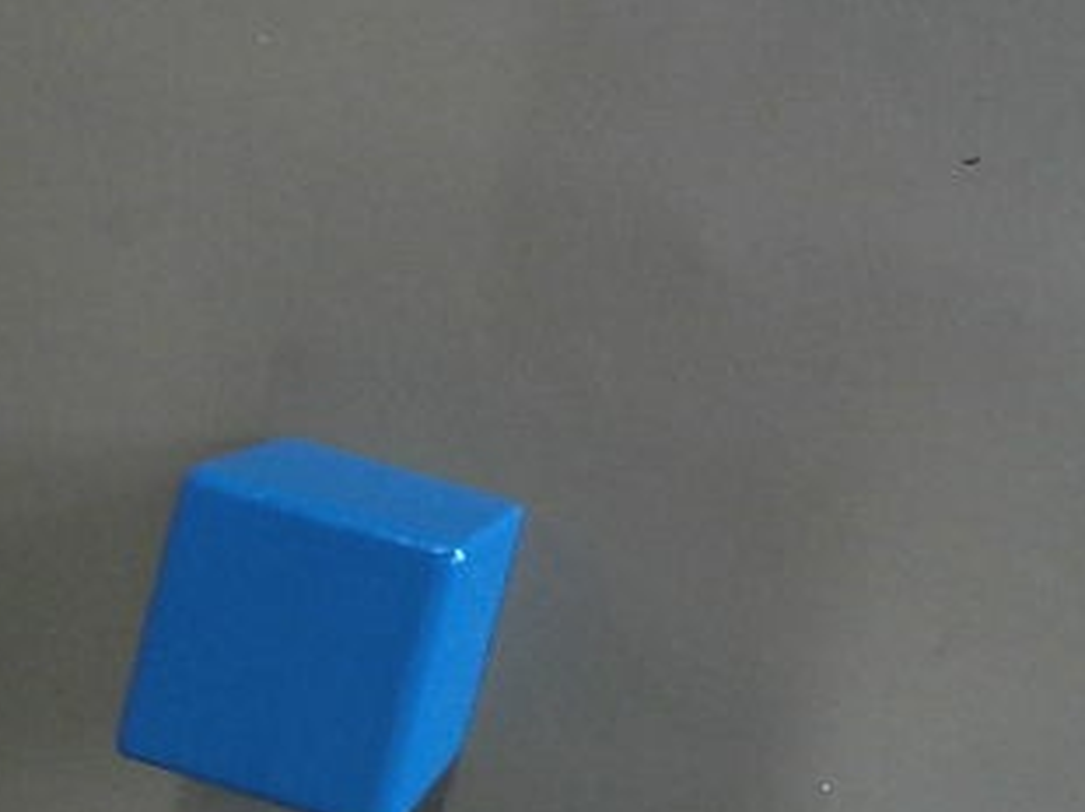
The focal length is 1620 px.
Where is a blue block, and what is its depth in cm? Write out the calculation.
Position in the image: (313, 656)
Endpoints: (268, 796), (368, 464)
Size in the image = sqrt((368 - 268)^2 + (796 - 464)^2) = 347 px
True size ≈ 6.0 cm
Depth = focal length * true size / size in the image = 1620 * 6.0 / 347 = 28.0 cm
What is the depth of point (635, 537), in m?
0.309
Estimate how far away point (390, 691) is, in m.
0.262
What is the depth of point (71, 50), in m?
0.313
